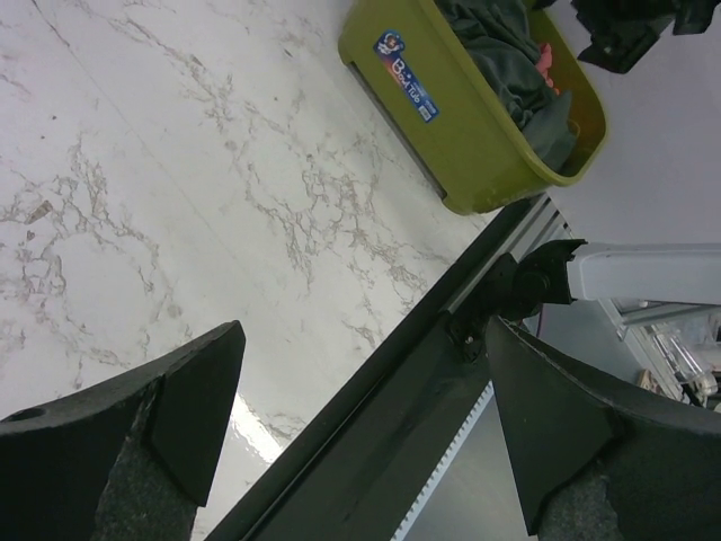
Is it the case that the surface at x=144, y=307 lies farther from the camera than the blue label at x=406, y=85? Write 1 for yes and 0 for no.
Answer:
0
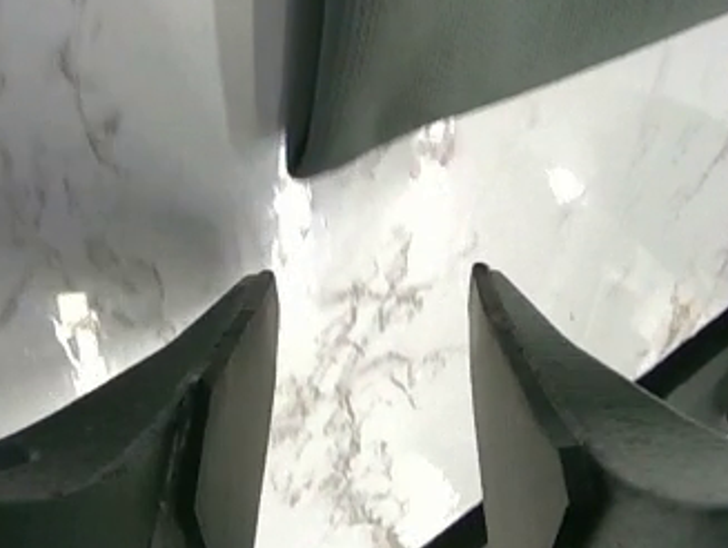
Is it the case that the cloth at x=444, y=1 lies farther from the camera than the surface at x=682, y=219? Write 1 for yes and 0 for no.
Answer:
0
